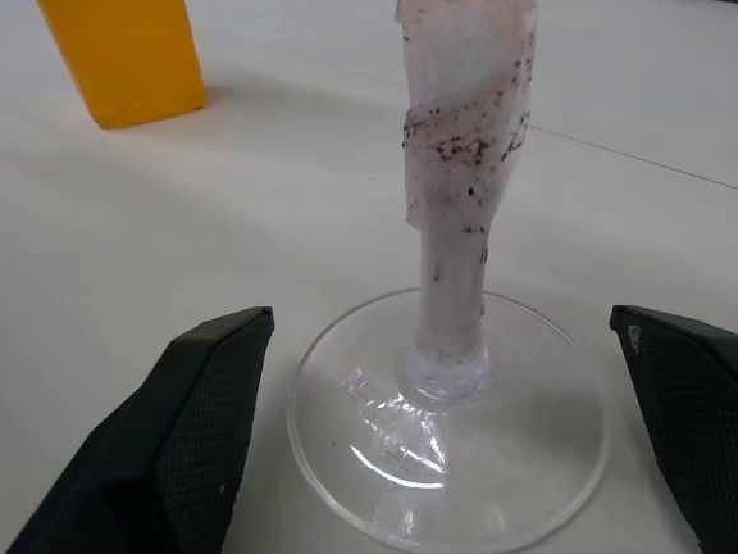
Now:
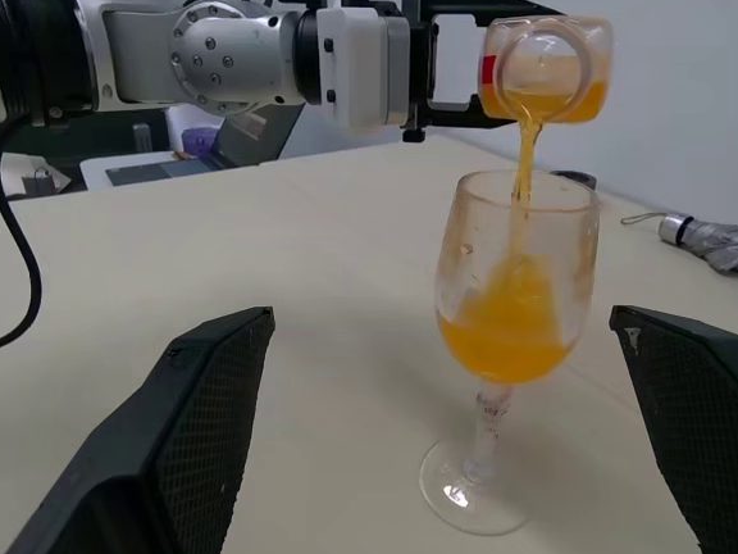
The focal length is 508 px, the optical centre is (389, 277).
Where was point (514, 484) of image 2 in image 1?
[546, 369]
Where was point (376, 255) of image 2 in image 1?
[234, 47]
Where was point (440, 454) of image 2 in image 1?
[356, 333]
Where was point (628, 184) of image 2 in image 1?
out of view
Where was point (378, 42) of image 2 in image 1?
out of view
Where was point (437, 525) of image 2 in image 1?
[359, 527]
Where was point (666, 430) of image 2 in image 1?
on the gripper
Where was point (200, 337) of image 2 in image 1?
on the gripper
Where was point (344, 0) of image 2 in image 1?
out of view
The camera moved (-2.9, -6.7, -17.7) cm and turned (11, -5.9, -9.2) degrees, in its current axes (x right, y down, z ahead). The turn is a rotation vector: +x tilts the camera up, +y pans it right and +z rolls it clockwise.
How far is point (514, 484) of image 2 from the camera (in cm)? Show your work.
In image 1: (546, 369)
Lens distortion: small
Corrected for the turn = (546, 369) rotated by (-11, 5.9, 9.2) degrees = (590, 512)
Disparity in x = 590 - 514 = 76 px
Pixels from centre = 590 - 389 = 201 px
Depth = (focal length × move right - pixels from centre × move ahead) / disparity = (508 × (-2.9) - 201 × (-17.7)) / 76 = (-1473.2 - (-3557.7)) / 76 = 2084.5 / 76 = 27.4 cm
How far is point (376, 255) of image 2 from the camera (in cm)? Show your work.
In image 1: (234, 47)
Lens distortion: small
Corrected for the turn = (234, 47) rotated by (-11, 5.9, 9.2) degrees = (325, 144)
Disparity in y = 144 - 255 = -111 px
Pixels from centre = 144 - 277 = -133 px
Depth = (focal length × move down - pixels from centre × move ahead) / disparity = (508 × (-6.7) - (-133) × (-17.7)) / (-111) = (-3403.6 - 2354.1) / (-111) = -5757.7 / (-111) = 51.9 cm
